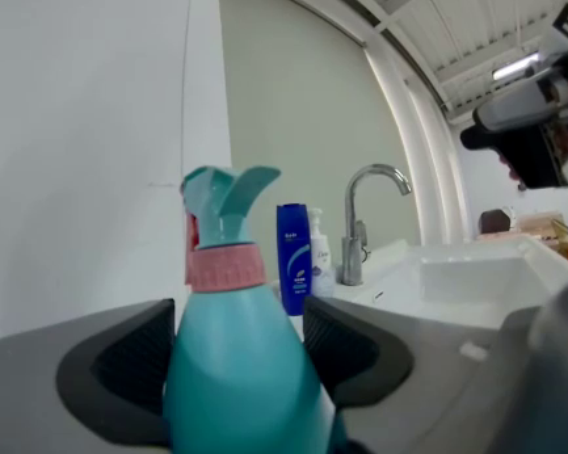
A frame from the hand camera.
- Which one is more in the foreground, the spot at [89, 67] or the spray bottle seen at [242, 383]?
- The spray bottle seen at [242, 383].
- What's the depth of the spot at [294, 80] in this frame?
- 71.5 centimeters.
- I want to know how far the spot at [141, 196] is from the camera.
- 24.1 centimeters.
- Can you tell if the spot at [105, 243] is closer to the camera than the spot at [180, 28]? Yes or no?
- Yes.
